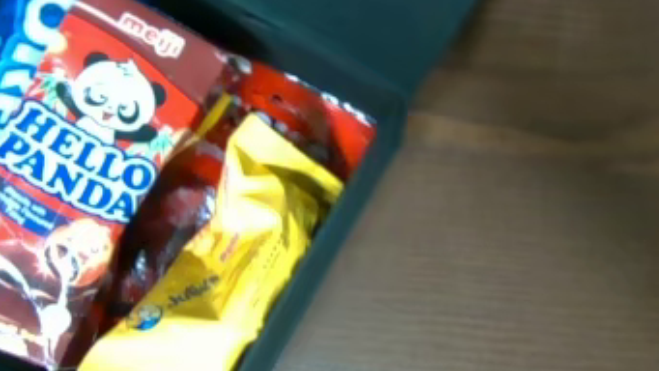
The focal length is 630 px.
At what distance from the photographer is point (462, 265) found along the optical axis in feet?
1.057

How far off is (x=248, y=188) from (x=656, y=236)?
218mm

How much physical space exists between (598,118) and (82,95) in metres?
0.254

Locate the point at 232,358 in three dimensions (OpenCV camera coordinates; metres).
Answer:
(-0.037, 0.068, 0.250)

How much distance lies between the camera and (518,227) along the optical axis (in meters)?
0.324

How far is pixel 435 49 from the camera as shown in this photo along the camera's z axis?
0.338 metres

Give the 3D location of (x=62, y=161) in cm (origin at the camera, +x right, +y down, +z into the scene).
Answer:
(-9.9, -0.9, 25.0)

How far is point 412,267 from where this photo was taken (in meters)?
0.324

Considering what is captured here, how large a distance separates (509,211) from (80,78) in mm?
210

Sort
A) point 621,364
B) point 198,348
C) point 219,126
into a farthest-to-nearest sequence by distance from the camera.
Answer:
point 621,364 > point 219,126 > point 198,348

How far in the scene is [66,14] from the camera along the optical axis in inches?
10.17

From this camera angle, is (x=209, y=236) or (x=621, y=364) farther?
(x=621, y=364)

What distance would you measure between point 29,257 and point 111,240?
0.029 metres

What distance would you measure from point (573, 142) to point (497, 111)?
4.4 centimetres

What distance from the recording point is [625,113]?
331 millimetres

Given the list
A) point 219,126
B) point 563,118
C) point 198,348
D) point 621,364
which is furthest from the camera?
point 563,118

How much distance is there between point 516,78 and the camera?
1.111 feet

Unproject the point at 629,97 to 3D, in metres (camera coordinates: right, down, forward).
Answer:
(0.166, -0.049, 0.333)

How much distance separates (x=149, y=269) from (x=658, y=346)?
0.254 metres

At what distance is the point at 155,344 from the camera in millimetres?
249

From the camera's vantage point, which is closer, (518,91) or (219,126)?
(219,126)

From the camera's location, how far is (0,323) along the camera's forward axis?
245 mm

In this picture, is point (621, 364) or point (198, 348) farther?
point (621, 364)
